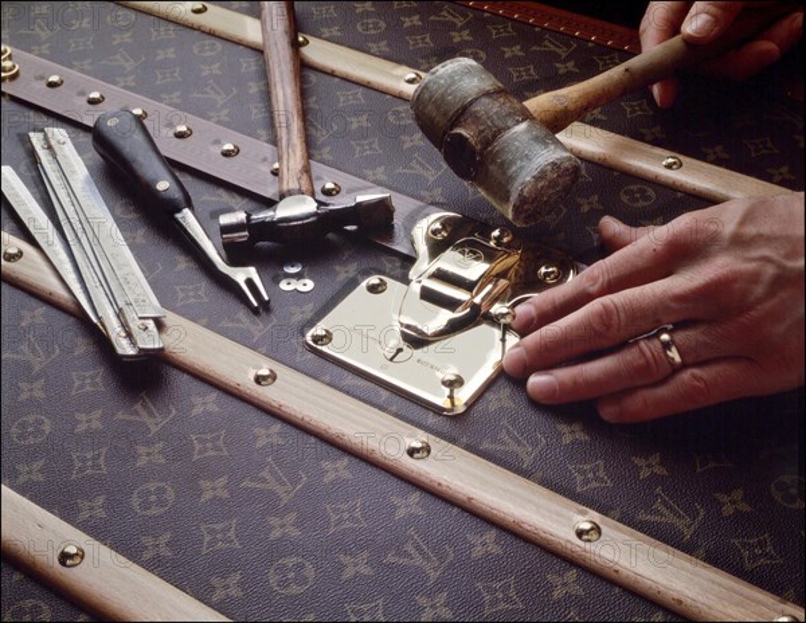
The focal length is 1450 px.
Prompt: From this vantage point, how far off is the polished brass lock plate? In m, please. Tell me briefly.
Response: Its depth is about 0.685 meters.

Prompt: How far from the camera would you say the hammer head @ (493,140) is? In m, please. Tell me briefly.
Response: 0.709 meters or so.

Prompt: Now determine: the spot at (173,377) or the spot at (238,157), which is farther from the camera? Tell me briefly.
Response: That's the spot at (238,157).

